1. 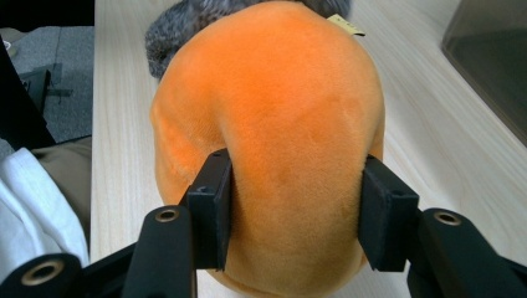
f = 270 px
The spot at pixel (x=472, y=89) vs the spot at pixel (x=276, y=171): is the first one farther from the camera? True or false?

true

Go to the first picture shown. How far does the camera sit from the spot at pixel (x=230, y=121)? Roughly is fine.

8 cm

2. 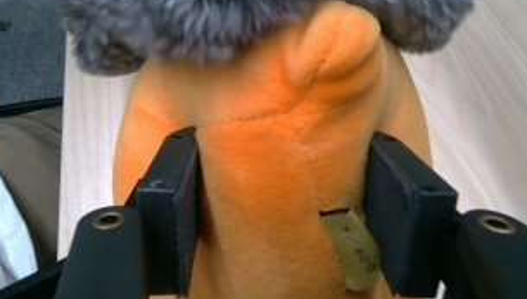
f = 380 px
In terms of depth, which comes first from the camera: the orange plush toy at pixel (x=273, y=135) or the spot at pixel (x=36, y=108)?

the orange plush toy at pixel (x=273, y=135)

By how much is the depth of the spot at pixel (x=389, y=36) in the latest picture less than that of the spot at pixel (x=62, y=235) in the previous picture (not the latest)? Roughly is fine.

13 cm

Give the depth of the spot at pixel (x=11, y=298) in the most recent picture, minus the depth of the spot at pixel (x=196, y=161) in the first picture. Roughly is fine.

-4 cm

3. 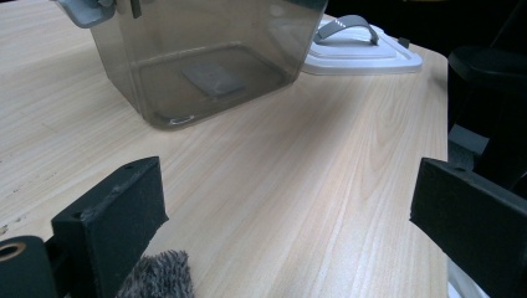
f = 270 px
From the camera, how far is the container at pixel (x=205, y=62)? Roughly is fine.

22 cm

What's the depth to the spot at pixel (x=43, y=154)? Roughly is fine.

21 cm

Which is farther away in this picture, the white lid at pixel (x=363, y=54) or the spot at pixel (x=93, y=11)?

the white lid at pixel (x=363, y=54)

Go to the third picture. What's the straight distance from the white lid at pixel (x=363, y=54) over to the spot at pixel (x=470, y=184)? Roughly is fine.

39 cm

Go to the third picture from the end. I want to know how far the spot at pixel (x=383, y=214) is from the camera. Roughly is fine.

7 cm

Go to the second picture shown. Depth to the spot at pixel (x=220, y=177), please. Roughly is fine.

8 cm

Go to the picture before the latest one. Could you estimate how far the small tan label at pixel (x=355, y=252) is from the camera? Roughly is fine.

9 cm

